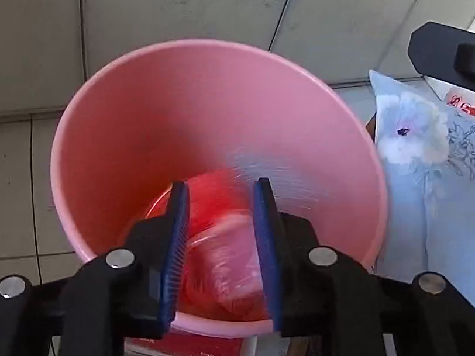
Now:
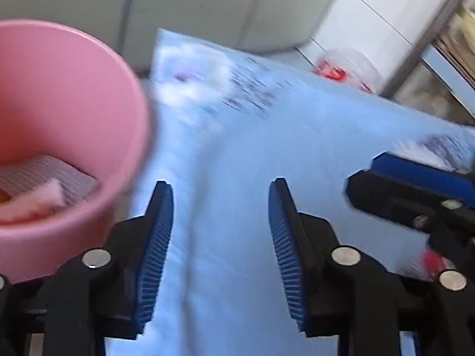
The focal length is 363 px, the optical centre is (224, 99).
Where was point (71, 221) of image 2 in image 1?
hidden
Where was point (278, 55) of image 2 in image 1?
[408, 84]
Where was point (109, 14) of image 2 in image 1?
[262, 29]
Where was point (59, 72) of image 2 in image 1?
[257, 105]
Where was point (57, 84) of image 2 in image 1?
[250, 117]
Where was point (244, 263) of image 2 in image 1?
hidden
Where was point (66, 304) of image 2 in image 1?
on the gripper
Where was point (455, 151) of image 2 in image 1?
out of view
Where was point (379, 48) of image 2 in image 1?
out of view
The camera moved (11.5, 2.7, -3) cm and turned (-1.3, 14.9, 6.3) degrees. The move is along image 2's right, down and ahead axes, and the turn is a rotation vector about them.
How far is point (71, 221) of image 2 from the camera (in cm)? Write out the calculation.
Match in image 1: hidden, so can't triangulate
Depth ≈ 20.3 cm
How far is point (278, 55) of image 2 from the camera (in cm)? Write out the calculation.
Match in image 1: (408, 84)
Lens distortion: too large to triangulate
Depth ≈ 128.1 cm
